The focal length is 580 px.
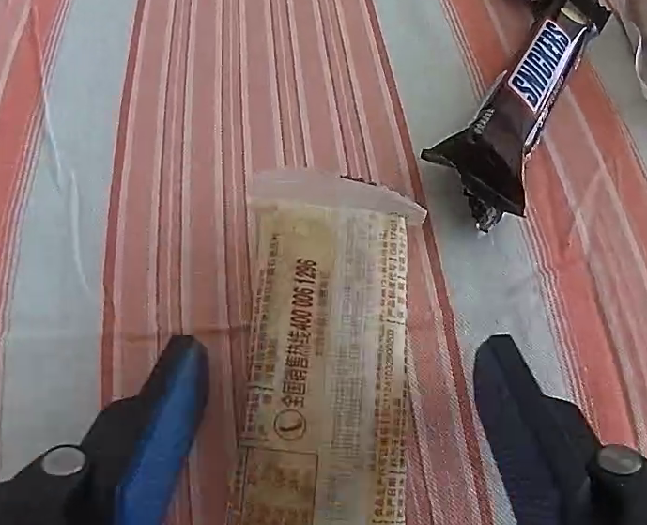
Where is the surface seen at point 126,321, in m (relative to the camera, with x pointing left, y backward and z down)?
(0.046, -0.131, 0.015)

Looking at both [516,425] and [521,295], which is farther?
[521,295]

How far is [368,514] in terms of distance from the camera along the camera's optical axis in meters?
0.105

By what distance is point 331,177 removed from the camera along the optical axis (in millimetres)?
147

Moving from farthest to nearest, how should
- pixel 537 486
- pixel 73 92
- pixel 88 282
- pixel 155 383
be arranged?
pixel 73 92 > pixel 88 282 > pixel 155 383 > pixel 537 486

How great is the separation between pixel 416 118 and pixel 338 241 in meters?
0.060

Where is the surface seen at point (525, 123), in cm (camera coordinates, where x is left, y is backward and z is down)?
(-5.5, -14.6, -3.7)

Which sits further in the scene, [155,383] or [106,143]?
[106,143]

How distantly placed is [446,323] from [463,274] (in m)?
0.014

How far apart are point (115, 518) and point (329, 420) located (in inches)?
1.96

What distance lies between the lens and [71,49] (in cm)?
16.9

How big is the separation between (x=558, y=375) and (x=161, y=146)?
12.1 cm

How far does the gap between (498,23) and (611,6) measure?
0.213ft

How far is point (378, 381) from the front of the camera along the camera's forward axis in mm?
115

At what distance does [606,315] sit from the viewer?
0.141m

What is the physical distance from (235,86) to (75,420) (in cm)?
10.5

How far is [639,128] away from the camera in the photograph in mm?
174

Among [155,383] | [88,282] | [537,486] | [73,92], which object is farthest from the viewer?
[73,92]

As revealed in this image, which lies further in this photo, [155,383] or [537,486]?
[155,383]

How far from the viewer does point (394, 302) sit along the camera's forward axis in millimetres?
122

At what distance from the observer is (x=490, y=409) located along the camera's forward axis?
0.108m

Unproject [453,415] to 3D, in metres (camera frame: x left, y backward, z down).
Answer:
(-0.029, -0.127, 0.036)

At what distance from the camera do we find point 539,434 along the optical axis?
3.30 inches
